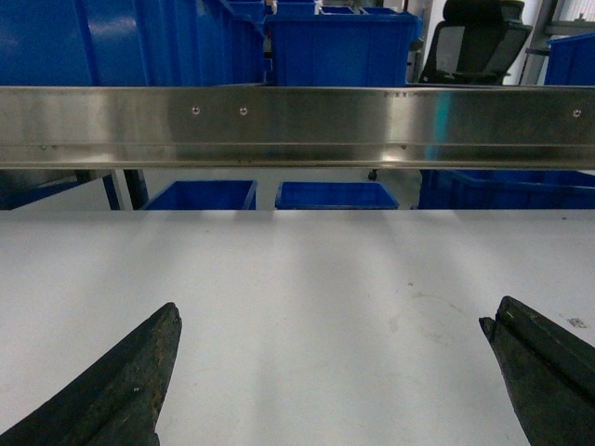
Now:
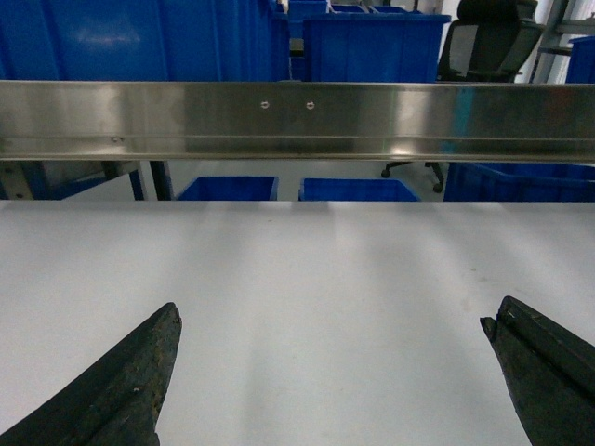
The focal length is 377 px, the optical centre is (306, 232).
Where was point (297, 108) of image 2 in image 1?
[229, 114]
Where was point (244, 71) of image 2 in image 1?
[175, 75]
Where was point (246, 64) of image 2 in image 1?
[178, 68]
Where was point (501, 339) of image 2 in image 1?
on the gripper
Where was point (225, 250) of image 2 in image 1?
[155, 263]
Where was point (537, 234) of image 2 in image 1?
[486, 245]
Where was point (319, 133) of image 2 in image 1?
[254, 140]
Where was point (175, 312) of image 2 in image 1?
on the gripper
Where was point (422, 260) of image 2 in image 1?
[359, 274]
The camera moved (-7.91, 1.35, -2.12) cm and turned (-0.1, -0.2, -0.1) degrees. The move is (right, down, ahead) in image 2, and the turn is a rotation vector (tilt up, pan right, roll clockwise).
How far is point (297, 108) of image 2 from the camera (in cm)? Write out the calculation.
Same point in image 1: (229, 114)
Lens distortion: small
Corrected for the turn = (229, 114) rotated by (0.1, 0.2, 0.1) degrees = (231, 113)
Disparity in x = 231 - 297 = -66 px
Pixels from centre = 231 - 306 = -75 px
Depth = (focal length · move right - pixels from centre · move ahead) / disparity = (377 · (-7.91) - (-75) · (-2.12)) / (-66) = (-2982.07 - 159) / (-66) = -3141.07 / (-66) = 47.6 cm
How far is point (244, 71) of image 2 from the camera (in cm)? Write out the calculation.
Same point in image 1: (175, 75)
Lens distortion: small
Corrected for the turn = (175, 75) rotated by (0.1, 0.2, 0.1) degrees = (177, 74)
Disparity in x = 177 - 244 = -67 px
Pixels from centre = 177 - 306 = -129 px
Depth = (focal length · move right - pixels from centre · move ahead) / disparity = (377 · (-7.91) - (-129) · (-2.12)) / (-67) = (-2982.07 - 273.48) / (-67) = -3255.55 / (-67) = 48.6 cm
